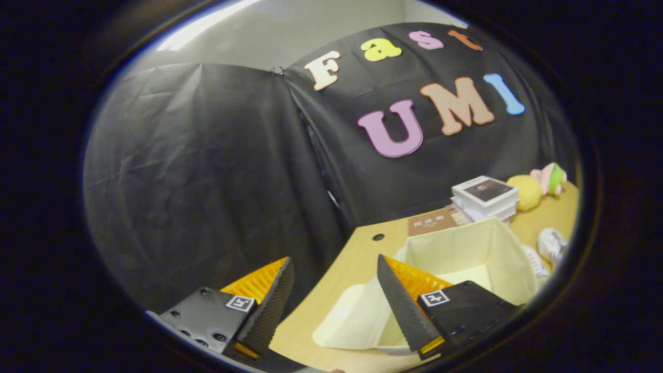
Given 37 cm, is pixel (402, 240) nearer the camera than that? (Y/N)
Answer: N
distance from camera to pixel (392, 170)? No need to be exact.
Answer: approx. 80 cm
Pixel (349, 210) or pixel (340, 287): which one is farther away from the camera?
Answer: pixel (349, 210)
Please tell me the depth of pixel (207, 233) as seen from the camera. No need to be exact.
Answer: approx. 44 cm
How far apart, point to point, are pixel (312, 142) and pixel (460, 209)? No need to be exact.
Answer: approx. 79 cm
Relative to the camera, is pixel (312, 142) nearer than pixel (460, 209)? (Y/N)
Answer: N
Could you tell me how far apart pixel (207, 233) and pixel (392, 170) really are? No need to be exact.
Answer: approx. 85 cm
